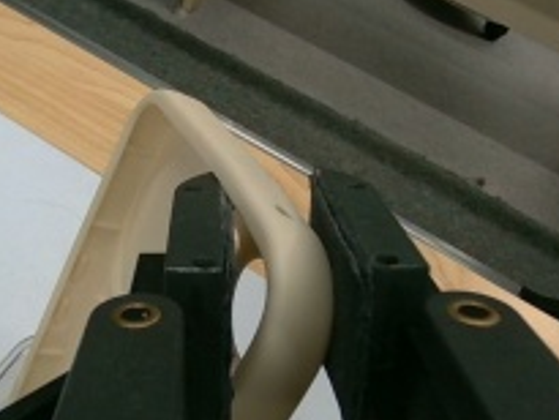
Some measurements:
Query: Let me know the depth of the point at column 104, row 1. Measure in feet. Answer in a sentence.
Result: The estimated depth of the point at column 104, row 1 from the camera is 4.7ft.
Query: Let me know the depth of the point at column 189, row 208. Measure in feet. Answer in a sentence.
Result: The estimated depth of the point at column 189, row 208 from the camera is 0.3ft.
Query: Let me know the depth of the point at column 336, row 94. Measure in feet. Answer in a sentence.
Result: The estimated depth of the point at column 336, row 94 from the camera is 4.8ft.
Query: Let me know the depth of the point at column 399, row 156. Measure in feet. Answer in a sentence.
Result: The estimated depth of the point at column 399, row 156 from the camera is 4.6ft.
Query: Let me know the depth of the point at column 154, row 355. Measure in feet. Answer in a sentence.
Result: The estimated depth of the point at column 154, row 355 from the camera is 0.2ft.
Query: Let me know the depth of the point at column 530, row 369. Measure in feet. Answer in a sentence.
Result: The estimated depth of the point at column 530, row 369 from the camera is 0.2ft.
